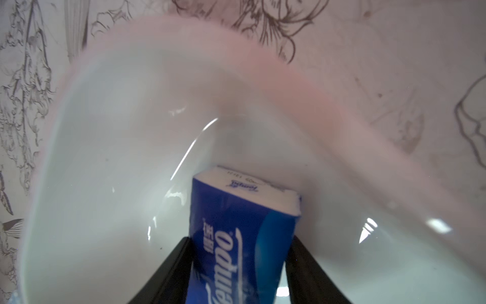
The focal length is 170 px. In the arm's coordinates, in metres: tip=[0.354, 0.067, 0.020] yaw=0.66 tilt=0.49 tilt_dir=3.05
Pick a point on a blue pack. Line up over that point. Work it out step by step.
Blue pack: at (236, 210)
Going straight down, the gripper lands at: (239, 246)
Error right in the picture ≈ 0.005 m
Error up in the picture ≈ 0.028 m
Picture right, in the arm's axes = (cos(yaw), sin(yaw)) = (cos(0.66), sin(0.66)) = (0.790, 0.613)
Picture up, in the arm's axes = (-sin(yaw), cos(yaw)) = (-0.613, 0.790)
Move = error right × picture right + error up × picture up = 0.005 × (0.790, 0.613) + 0.028 × (-0.613, 0.790) = (-0.013, 0.025) m
Target = tip + move = (0.354, 0.067) + (-0.013, 0.025) = (0.341, 0.092) m
Distance to move = √((-0.013)² + 0.025²) = 0.028 m
Lined up already (within 0.02 m)? 0.028 ≥ 0.02, so no
